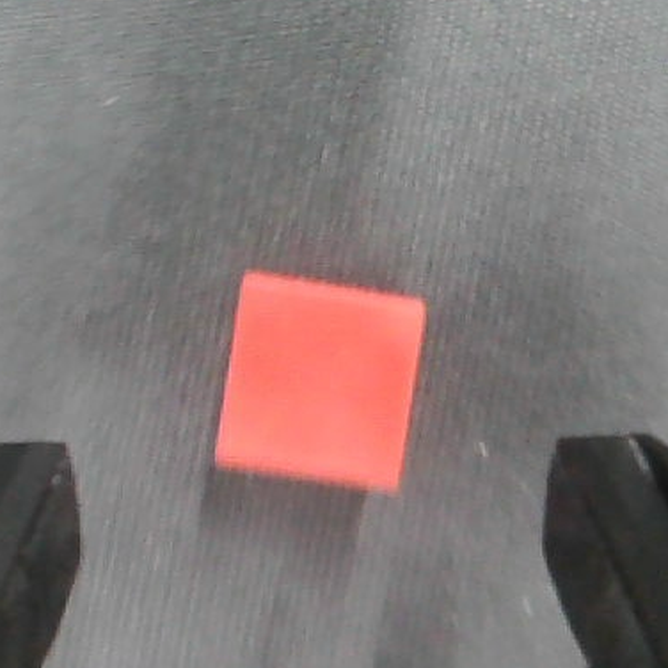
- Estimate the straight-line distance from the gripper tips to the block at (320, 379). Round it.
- 4cm
